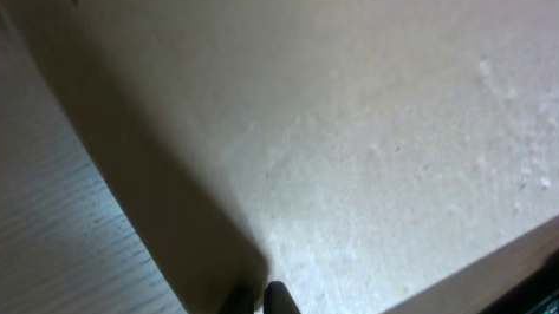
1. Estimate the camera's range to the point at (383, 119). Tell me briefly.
The point at (383, 119) is at a depth of 4.8 inches.
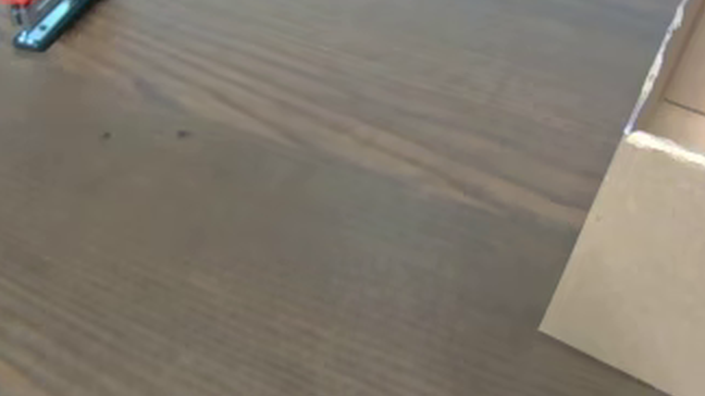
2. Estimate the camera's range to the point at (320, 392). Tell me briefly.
The point at (320, 392) is at a depth of 10.0 inches.
